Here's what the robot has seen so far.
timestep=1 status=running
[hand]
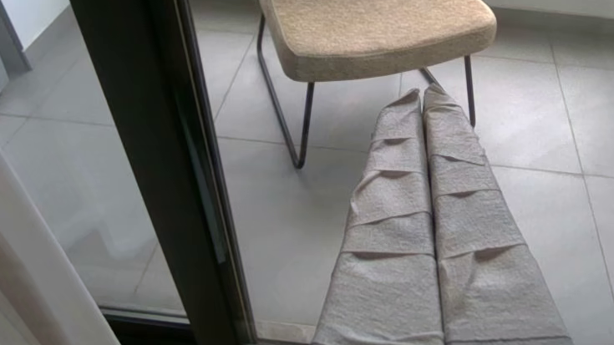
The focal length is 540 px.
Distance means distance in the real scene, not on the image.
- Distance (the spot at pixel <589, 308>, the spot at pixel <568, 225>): 0.25 meters
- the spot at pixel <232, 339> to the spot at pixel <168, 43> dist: 0.67 meters
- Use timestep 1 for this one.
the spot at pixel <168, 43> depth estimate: 0.60 meters
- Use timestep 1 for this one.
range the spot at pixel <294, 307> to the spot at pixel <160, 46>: 0.85 meters
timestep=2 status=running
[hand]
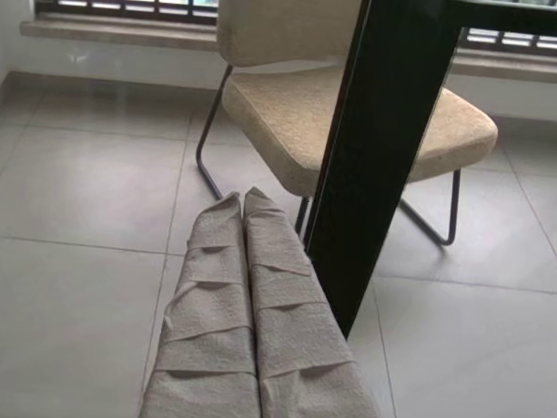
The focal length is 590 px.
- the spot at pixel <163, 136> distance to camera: 2.03 meters
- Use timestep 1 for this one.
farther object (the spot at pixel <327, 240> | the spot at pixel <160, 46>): the spot at pixel <327, 240>
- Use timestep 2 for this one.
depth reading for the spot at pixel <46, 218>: 1.66 meters
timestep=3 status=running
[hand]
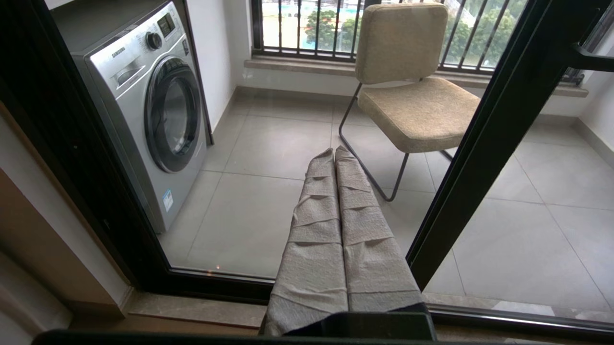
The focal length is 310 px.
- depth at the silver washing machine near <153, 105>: 1.09 meters
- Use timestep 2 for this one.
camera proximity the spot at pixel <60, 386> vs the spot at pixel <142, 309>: the spot at pixel <60, 386>
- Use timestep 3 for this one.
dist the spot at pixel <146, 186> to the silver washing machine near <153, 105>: 0.31 meters
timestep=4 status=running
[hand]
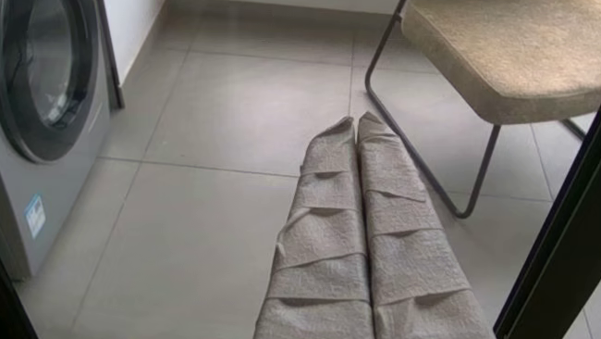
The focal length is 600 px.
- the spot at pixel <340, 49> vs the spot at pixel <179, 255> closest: the spot at pixel <179, 255>
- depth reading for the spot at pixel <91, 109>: 1.53 meters
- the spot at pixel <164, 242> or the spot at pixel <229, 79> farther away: the spot at pixel <229, 79>
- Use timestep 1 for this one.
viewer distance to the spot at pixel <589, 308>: 1.24 meters
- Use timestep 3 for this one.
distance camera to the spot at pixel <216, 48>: 1.78 meters
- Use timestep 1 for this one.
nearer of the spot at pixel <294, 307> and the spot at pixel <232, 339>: the spot at pixel <232, 339>
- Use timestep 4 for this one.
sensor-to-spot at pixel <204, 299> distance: 1.38 meters
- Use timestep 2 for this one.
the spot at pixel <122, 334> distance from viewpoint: 1.40 meters
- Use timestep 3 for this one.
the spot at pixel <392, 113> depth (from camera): 1.47 meters
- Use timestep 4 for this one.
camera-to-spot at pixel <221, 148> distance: 1.73 meters
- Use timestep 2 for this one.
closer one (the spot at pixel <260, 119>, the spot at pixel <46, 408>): the spot at pixel <46, 408>
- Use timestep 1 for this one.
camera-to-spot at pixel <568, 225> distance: 1.40 meters
